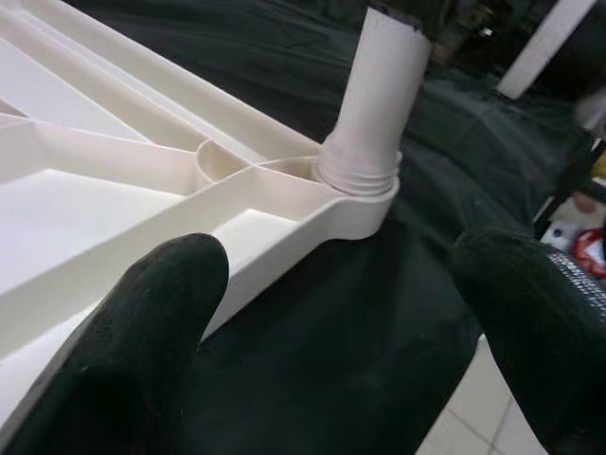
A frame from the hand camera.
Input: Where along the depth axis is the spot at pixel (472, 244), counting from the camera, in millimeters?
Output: 90 mm
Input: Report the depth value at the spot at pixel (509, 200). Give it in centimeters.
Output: 33.2 cm
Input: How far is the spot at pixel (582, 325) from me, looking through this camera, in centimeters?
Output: 6.1 cm
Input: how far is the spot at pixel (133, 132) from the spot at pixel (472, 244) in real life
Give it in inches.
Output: 9.5 in
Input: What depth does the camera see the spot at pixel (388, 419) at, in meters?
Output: 0.168 m
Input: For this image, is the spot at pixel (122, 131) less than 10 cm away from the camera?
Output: Nope
